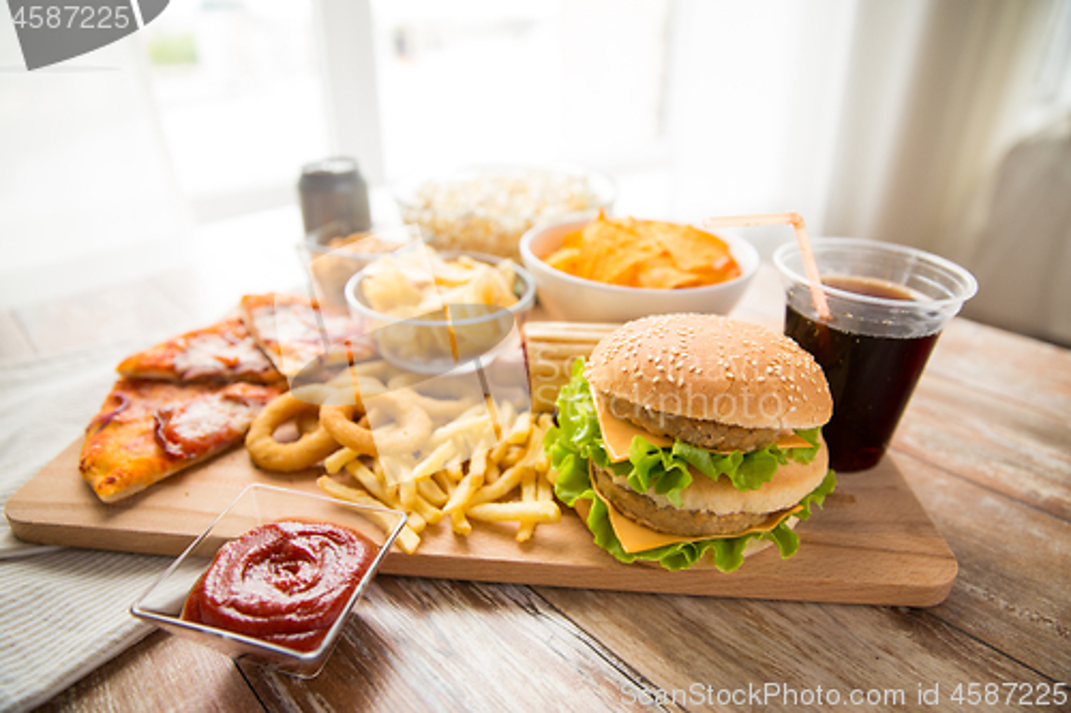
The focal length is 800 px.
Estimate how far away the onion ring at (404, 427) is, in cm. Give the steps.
Opposite edges: (393, 391), (408, 453)
Actual size ≈ 3.5 cm
Size in pixels = √((408 - 393)² + (453 - 391)²) = 64 px
Distance from the camera = focal length × actual size / size in pixels = 800 × 3.5 / 64 = 43.8 cm
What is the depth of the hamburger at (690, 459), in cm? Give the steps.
Opposite edges: (543, 442), (825, 444)
Actual size ≈ 13.1 cm
Size in pixels = √((825 - 543)² + (444 - 442)²) = 282 px
Distance from the camera = focal length × actual size / size in pixels = 800 × 13.1 / 282 = 37.2 cm
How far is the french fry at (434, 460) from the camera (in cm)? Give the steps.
Opposite edges: (414, 480), (455, 443)
Actual size ≈ 2.8 cm
Size in pixels = √((455 - 414)² + (480 - 443)²) = 55 px
Distance from the camera = focal length × actual size / size in pixels = 800 × 2.8 / 55 = 40.7 cm
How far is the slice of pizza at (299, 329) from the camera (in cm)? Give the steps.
Opposite edges: (251, 335), (367, 336)
Actual size ≈ 7.2 cm
Size in pixels = √((367 - 251)² + (336 - 335)²) = 116 px
Distance from the camera = focal length × actual size / size in pixels = 800 × 7.2 / 116 = 49.7 cm
